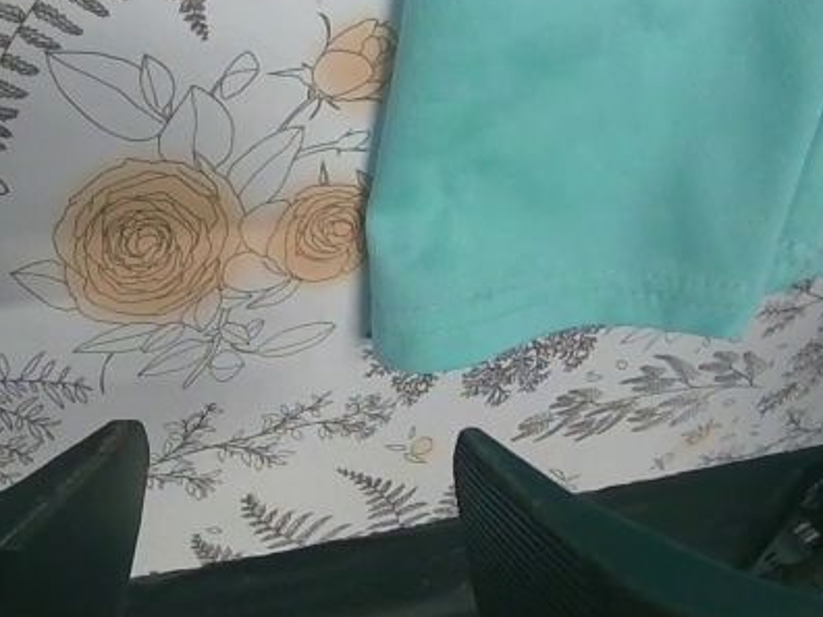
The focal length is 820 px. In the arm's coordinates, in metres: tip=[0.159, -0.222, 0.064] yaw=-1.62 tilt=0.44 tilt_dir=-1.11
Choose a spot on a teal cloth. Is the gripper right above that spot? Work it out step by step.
Teal cloth: at (686, 86)
Spot straight below the gripper: (208, 292)
Error right in the image ≈ 0.124 m
Error up in the image ≈ 0.033 m
Image right, in the arm's axes = (cos(yaw), sin(yaw)) = (cos(-1.62), sin(-1.62)) = (-0.049, -0.999)
Image up, in the arm's axes = (-sin(yaw), cos(yaw)) = (0.999, -0.049)
Move = error right * image right + error up * image up = 0.124 * (-0.049, -0.999) + 0.033 * (0.999, -0.049) = (0.027, -0.125) m
Target = tip + move = (0.159, -0.222) + (0.027, -0.125) = (0.186, -0.347) m
Distance to move = sqrt(0.027^2 + (-0.125)^2) = 0.128 m
Lined up (within 0.02 m)? 0.128 >= 0.02, so no
